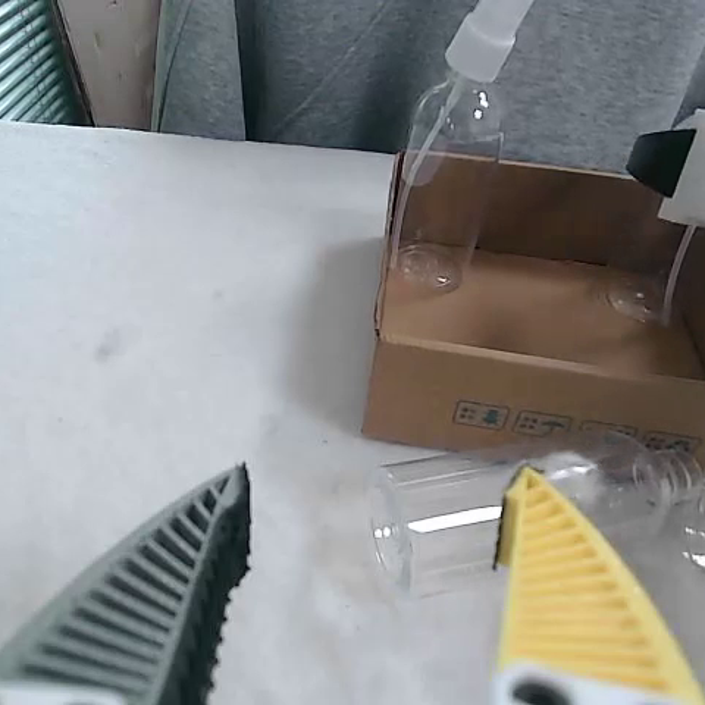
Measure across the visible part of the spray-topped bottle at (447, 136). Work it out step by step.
Physical span ~ 4.5 cm
Edge pixels: (410, 129), (500, 148)
Span in pixels = sqrt((500 - 410)**2 + (148 - 129)**2) = 92 px
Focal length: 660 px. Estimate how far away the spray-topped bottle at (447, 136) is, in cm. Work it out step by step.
Distance from the camera = focal length * physical span / span in pixels = 660 * 4.5 / 92 = 32.3 cm
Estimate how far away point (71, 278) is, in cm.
37.0
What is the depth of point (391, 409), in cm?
27.9
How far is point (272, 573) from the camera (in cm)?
25.2
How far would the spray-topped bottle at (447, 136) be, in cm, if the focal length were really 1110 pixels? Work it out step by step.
Distance from the camera = focal length * physical span / span in pixels = 1110 * 4.5 / 92 = 54.3 cm
